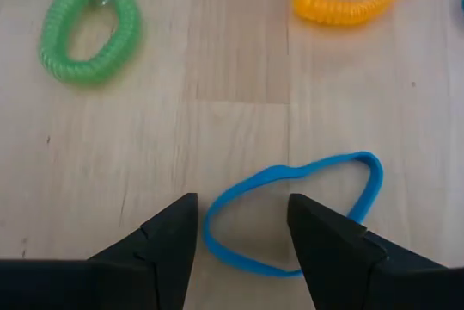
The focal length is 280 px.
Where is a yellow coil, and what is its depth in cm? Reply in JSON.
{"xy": [345, 16], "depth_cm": 11.9}
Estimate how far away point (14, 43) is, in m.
0.127
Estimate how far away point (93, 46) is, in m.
0.124
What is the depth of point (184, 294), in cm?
8.4
